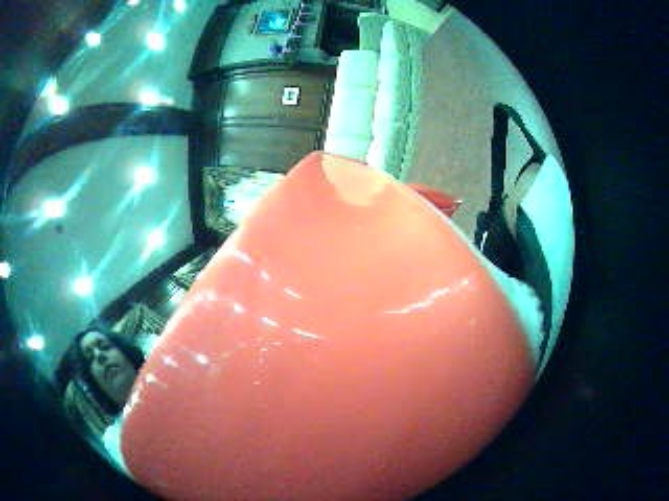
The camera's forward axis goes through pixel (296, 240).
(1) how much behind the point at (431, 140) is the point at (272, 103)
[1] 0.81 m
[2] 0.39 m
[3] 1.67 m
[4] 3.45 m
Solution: 3
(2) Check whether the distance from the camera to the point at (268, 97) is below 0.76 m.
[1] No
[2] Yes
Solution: 1
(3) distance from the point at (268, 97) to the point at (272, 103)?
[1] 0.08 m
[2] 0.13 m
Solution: 2
